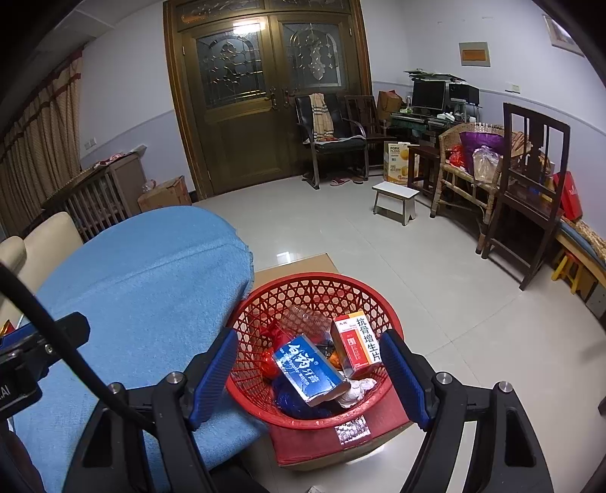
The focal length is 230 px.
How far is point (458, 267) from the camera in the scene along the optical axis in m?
1.127

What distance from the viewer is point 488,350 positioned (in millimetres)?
718

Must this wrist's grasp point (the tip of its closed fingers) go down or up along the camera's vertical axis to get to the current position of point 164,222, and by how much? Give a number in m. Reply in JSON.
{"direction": "up", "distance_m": 0.159}

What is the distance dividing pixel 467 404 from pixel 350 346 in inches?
9.46

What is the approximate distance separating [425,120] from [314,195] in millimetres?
1284

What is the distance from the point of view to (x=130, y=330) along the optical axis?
25.5 centimetres

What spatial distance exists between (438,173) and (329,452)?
172.9 centimetres

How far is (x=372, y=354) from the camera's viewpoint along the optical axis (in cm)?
28.2

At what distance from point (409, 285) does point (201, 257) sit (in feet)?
3.290

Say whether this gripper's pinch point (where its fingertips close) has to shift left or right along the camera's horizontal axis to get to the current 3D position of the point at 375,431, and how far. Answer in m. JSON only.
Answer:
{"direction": "right", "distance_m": 0.106}

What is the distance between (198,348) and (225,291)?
3.63 inches

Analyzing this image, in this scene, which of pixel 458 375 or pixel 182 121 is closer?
pixel 458 375

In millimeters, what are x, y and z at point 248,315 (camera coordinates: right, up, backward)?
(-87, -72, -337)

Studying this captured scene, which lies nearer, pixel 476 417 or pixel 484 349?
pixel 476 417

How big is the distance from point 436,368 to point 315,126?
238.5cm

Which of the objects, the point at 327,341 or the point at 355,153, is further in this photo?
the point at 355,153

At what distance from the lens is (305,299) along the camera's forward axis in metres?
0.396

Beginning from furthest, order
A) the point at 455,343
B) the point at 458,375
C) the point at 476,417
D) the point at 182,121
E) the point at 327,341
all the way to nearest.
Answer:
the point at 182,121 > the point at 455,343 > the point at 458,375 > the point at 327,341 > the point at 476,417

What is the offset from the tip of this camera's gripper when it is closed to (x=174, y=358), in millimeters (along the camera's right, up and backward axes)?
(-151, -67, -90)

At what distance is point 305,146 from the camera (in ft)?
7.075

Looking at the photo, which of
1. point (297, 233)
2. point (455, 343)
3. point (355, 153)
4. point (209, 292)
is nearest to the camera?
point (209, 292)

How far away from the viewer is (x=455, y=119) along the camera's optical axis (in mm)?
1347

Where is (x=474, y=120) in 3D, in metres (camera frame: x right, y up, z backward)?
(1.472, 1.286, -1.335)

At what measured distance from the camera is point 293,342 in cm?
29.6

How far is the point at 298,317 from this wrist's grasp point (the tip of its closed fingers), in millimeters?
249

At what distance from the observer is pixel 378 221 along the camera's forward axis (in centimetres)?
159.7

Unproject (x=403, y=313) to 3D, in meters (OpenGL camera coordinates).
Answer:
(0.433, -0.207, -0.965)
